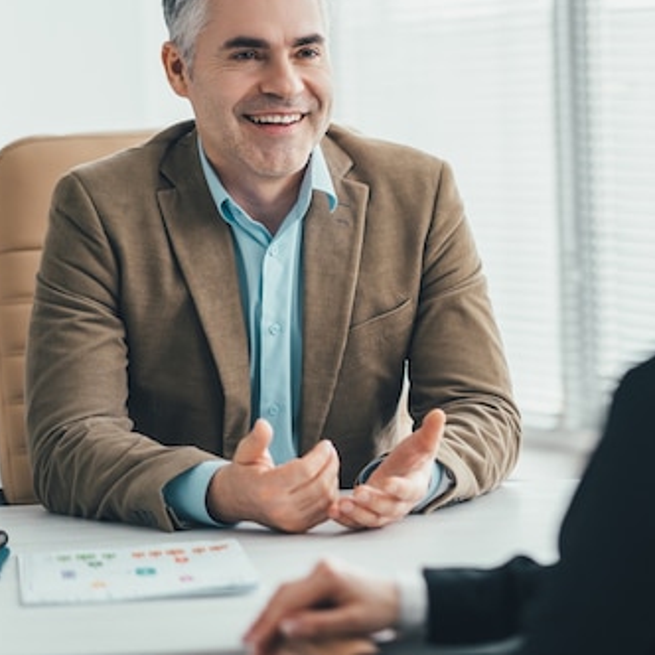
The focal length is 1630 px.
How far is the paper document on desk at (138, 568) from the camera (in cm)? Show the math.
Endpoints: (18, 580), (253, 566)
Physical size ≈ 23.6 cm
Size in pixels = sqrt((253 - 18)^2 + (580 - 566)^2) = 235 px
Distance from the camera = focal length * physical size / size in pixels = 1630 * 23.6 / 235 = 163.7 cm
